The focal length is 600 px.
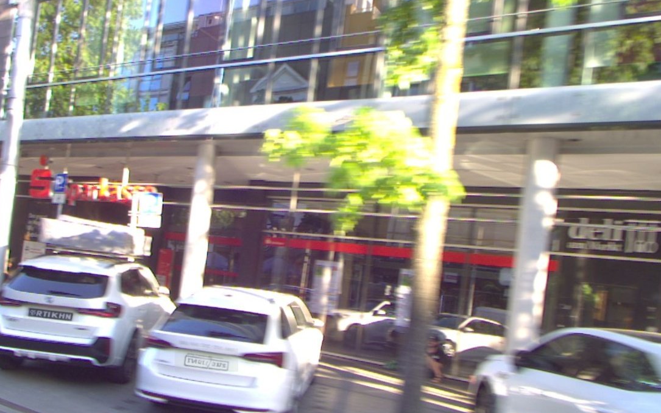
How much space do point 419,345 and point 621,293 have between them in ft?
23.9

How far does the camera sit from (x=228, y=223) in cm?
1749

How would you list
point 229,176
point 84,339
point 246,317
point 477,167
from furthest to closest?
point 229,176 > point 477,167 > point 84,339 > point 246,317

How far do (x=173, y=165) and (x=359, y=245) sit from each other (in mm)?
4836

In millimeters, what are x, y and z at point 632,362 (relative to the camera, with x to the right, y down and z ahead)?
(2304, 1167, 4789)

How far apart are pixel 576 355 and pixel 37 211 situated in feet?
58.4

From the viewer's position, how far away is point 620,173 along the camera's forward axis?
411 inches

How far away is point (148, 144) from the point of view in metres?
12.9

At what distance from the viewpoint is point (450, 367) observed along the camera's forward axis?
1248cm

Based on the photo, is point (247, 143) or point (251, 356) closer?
point (251, 356)

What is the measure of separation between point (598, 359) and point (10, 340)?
6646 millimetres

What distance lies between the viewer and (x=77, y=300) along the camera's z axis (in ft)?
23.4

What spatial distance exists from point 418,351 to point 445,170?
157 cm

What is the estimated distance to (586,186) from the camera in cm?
1166

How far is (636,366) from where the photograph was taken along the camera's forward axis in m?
4.81

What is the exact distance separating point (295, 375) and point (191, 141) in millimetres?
6748

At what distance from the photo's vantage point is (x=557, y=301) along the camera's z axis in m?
11.8

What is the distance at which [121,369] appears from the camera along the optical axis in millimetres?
7526

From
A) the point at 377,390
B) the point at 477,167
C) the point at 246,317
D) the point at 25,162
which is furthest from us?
the point at 25,162

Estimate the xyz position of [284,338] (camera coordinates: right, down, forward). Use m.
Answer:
(-0.52, 1.43, 6.64)

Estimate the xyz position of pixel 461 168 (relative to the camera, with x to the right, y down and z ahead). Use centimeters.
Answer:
(232, -63, 1129)

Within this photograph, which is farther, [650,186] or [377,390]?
[650,186]
